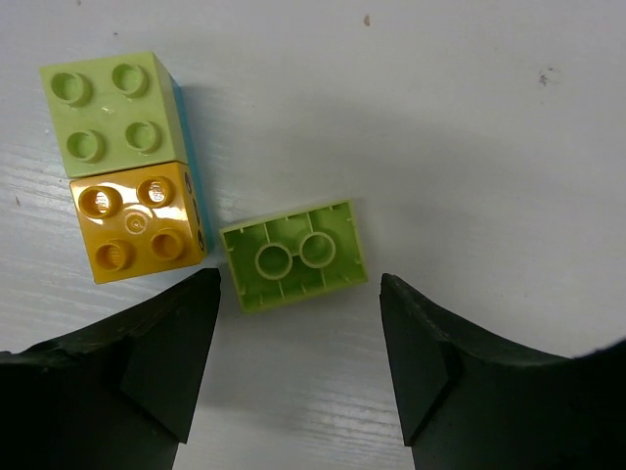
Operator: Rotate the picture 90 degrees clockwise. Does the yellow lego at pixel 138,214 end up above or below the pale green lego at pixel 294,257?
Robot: Above
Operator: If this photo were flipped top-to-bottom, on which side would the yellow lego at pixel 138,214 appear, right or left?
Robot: Left
